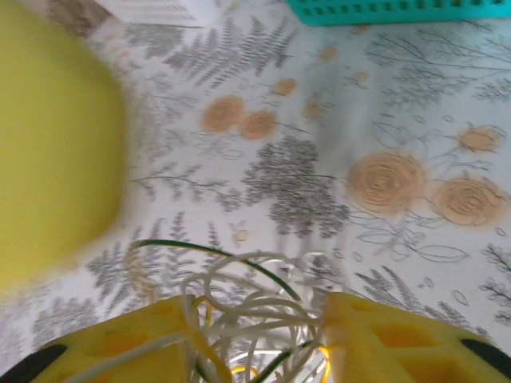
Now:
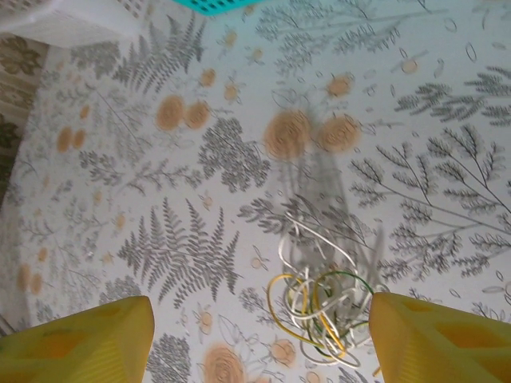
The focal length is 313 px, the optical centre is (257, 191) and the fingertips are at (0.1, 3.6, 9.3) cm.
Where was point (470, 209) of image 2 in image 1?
out of view
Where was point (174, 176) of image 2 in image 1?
[202, 189]
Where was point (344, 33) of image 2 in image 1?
[495, 80]
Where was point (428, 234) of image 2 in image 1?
out of view
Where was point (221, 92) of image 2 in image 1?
[299, 107]
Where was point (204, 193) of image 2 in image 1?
[239, 223]
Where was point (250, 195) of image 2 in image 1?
[308, 247]
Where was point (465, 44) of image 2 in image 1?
out of view
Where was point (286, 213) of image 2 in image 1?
[361, 289]
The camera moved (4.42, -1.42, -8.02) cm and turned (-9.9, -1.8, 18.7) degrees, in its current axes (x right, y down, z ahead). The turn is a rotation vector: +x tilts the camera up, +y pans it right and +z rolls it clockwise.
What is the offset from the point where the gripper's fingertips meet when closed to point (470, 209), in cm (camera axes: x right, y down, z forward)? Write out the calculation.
Match in image 1: out of view, so can't triangulate
Depth ~ 17.7 cm
Right of the camera ~ 12.2 cm
Down from the camera ~ 1.0 cm
From the fingertips = (right, down, depth) - fingertips = (12.2, 1.0, 17.7) - (0.1, 3.6, 9.3) = (12.1, -2.6, 8.4) cm
Is that point where the fingertips would close? no
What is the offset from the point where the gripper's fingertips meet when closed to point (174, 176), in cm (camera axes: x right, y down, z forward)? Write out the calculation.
Match in image 1: (202, 189)
Lens distortion: small
With the camera's turn undone = (202, 189) rotated by (9.9, 1.8, -18.7) degrees = (205, 152)
Shift in x = 205 - 174 = 31 px
Pixels from centre = 205 - 257 = -52 px
Depth = (focal length * move right - pixels from centre * move ahead) / shift = (313 * 4.42 - (-52) * (-8.02)) / 31 = (1383.46 - 417.04) / 31 = 966.42 / 31 = 31.2 cm
Right of the camera = (x - centre x) * depth / focal length = (174 - 257) * 31.2 / 313 = -8.3 cm
Down from the camera = (y - centre y) * depth / focal length = (176 - 191) * 31.2 / 313 = -1.5 cm
From the fingertips = (right, down, depth) - fingertips = (-8.3, -1.5, 31.2) - (0.1, 3.6, 9.3) = (-8.4, -5.1, 21.9) cm
Is that point where the fingertips would close? no
